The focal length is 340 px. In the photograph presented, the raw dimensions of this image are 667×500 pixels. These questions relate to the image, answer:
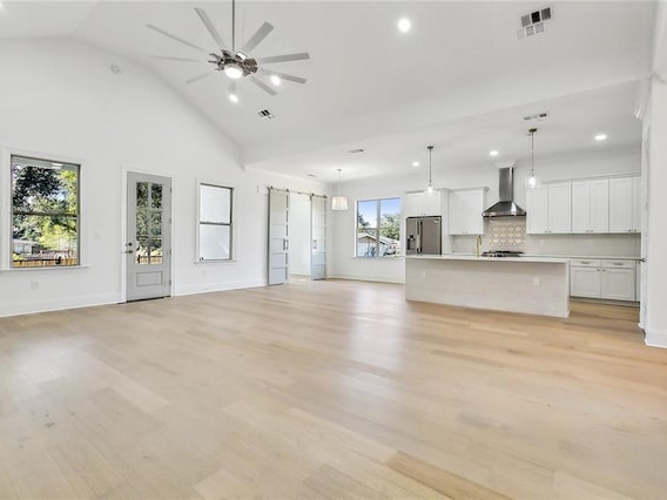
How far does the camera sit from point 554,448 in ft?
5.64

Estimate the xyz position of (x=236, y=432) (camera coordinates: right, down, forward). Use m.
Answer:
(-0.54, 1.04, 1.95)

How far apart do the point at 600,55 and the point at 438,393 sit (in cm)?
426

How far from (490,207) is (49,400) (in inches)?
313

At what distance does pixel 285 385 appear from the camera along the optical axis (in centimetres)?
258

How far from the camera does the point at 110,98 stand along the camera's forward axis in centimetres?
617

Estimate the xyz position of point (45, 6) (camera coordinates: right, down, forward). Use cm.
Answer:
(-374, -317, 459)

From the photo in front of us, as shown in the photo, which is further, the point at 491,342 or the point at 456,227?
the point at 456,227

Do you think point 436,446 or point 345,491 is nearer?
point 345,491

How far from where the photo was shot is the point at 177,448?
1.80 m

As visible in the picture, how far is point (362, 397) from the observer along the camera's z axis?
7.70 ft

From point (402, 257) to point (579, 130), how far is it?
500cm

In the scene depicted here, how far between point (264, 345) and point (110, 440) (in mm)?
1769

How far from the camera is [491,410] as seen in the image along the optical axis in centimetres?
214

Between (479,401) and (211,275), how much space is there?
6.64 meters

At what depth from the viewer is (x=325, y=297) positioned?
6819mm

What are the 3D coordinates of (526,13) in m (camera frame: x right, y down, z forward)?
(2.12, -2.59, 3.61)

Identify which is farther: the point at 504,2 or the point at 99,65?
the point at 99,65

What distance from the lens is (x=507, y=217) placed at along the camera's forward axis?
7542mm

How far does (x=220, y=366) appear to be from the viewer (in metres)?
2.99

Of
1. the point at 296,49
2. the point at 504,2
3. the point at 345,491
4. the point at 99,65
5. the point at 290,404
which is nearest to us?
the point at 345,491

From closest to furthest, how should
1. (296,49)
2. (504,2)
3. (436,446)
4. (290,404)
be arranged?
(436,446) → (290,404) → (504,2) → (296,49)

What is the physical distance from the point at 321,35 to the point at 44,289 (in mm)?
5700
